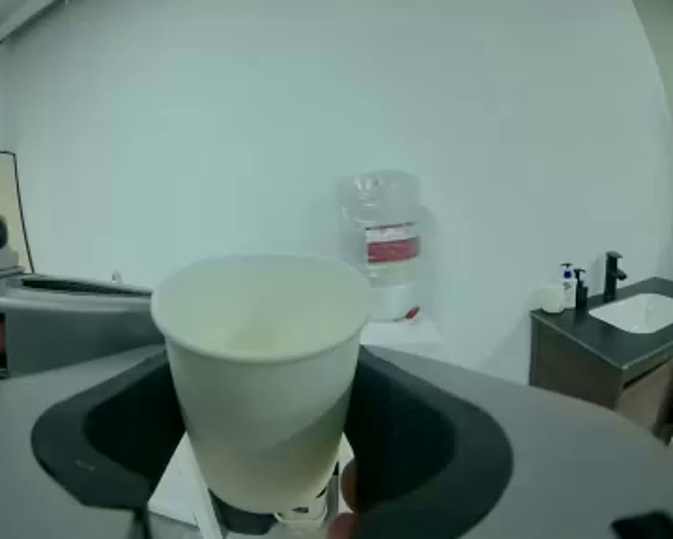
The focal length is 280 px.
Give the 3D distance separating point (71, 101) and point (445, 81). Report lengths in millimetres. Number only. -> 1787
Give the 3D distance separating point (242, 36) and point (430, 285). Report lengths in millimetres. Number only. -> 1238
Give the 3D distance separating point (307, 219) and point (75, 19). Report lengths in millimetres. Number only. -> 1788
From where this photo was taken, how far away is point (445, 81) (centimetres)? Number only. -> 92.2
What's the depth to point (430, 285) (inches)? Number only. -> 42.5
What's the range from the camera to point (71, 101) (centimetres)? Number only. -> 86.0
